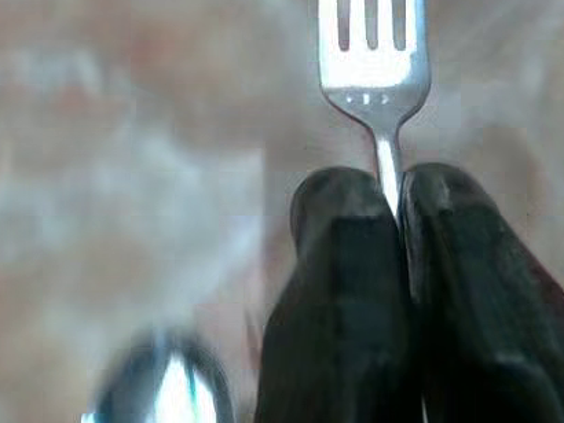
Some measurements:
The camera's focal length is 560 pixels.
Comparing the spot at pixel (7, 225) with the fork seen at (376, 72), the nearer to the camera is the fork seen at (376, 72).
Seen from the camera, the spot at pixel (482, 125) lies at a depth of 26 cm.
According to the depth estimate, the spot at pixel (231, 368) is 18 cm from the camera.
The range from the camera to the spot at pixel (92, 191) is 21 cm.
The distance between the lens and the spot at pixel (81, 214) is 20 cm.
